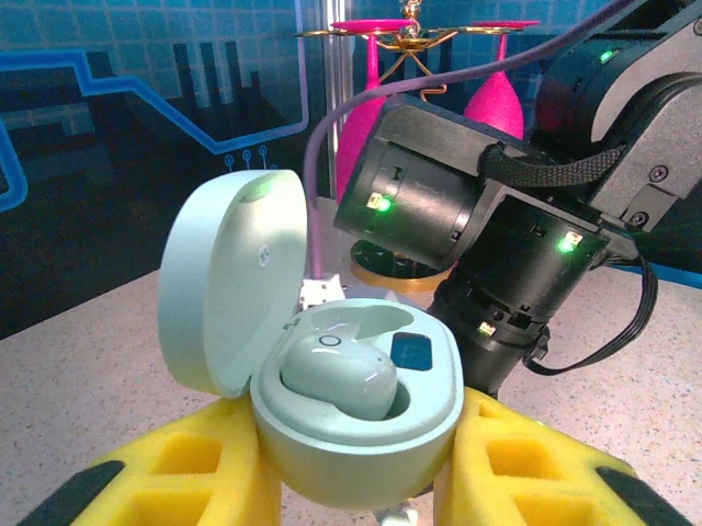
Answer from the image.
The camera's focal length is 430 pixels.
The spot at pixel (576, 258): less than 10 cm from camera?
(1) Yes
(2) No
2
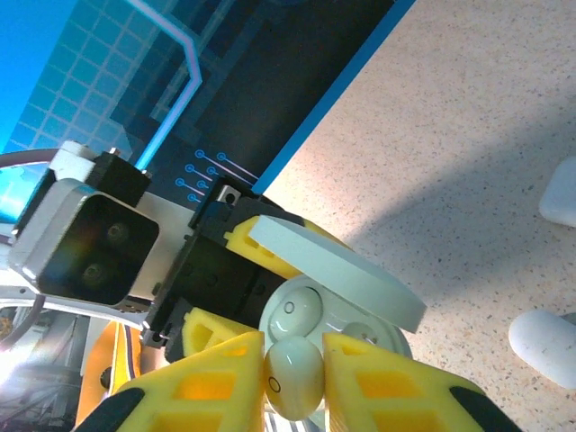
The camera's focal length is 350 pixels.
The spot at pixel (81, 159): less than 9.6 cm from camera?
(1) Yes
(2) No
2
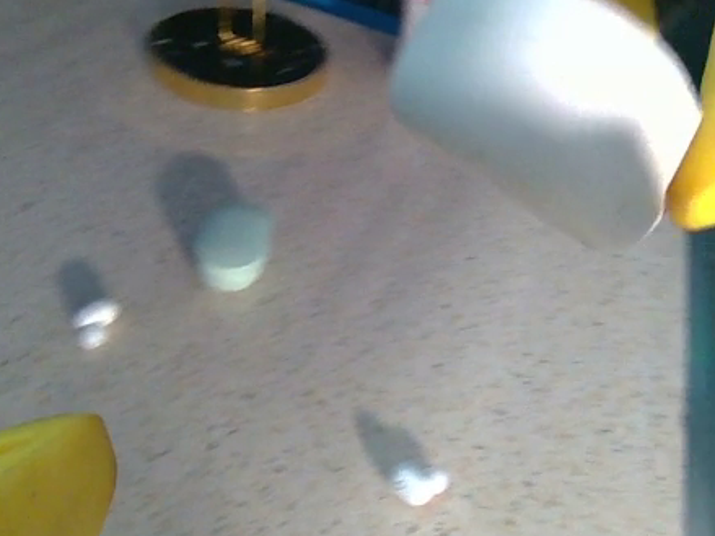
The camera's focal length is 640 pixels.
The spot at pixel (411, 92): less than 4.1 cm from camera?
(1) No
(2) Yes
1
